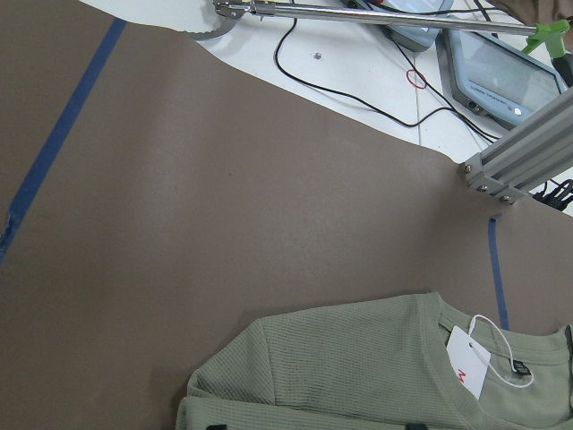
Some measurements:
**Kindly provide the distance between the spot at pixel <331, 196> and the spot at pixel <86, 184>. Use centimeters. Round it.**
Just about 19 cm.

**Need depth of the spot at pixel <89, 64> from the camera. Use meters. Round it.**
I'd say 0.32 m.

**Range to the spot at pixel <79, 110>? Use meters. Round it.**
Roughly 0.30 m.

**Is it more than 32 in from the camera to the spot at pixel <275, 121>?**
no

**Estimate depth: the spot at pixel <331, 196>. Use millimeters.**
The depth is 362 mm.

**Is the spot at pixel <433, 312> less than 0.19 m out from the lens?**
no

